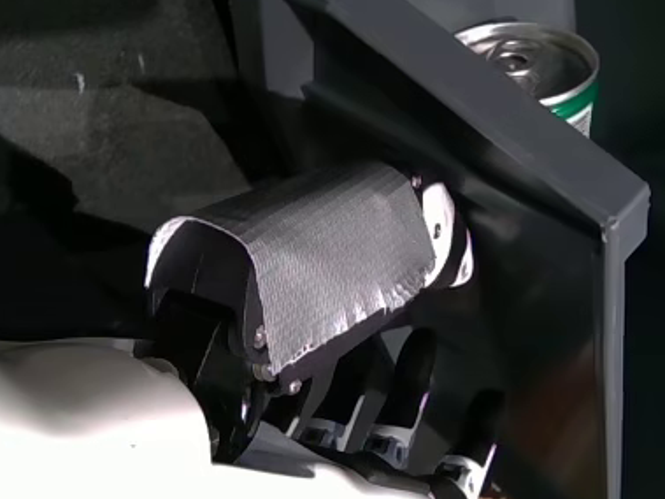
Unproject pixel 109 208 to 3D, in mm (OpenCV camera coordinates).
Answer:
(-58, -11, 181)

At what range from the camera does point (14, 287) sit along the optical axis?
0.569ft

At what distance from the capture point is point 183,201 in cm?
19.5

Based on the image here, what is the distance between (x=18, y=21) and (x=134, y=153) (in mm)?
42

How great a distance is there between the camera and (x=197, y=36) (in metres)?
0.17

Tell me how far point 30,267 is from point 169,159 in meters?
0.04

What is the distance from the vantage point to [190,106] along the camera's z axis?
0.600 feet

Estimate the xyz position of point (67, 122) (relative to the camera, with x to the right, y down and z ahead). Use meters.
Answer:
(-0.062, -0.030, 0.163)

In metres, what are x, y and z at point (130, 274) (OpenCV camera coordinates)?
(-0.056, 0.007, 0.195)

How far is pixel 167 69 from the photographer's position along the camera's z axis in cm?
17.4

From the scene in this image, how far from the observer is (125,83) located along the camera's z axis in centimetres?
16.8

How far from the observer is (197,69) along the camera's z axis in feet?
0.59

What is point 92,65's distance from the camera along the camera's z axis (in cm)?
16.1

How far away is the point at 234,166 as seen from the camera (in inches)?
7.93
